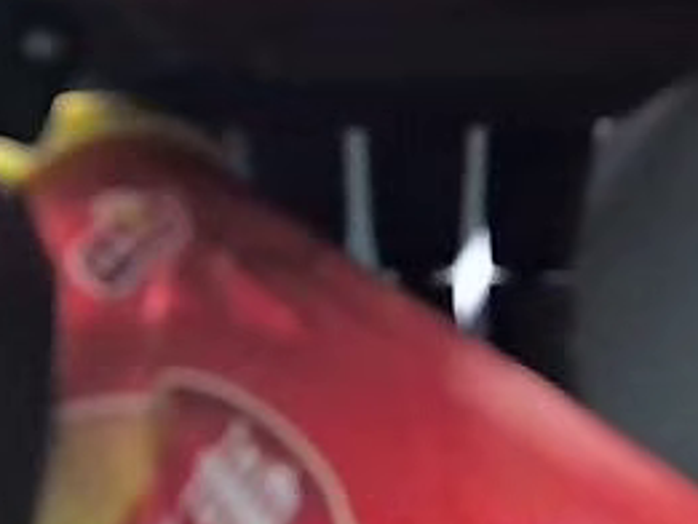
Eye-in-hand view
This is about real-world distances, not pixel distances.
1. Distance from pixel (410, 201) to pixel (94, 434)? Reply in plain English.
Around 0.048 m.
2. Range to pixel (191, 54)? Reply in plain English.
I'd say 0.065 m.
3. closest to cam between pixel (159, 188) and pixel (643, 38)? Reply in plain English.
Pixel (643, 38) is closest.
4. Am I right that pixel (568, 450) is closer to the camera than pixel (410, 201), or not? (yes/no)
Yes.
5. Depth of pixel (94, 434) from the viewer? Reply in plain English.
The camera is 0.078 m from pixel (94, 434).
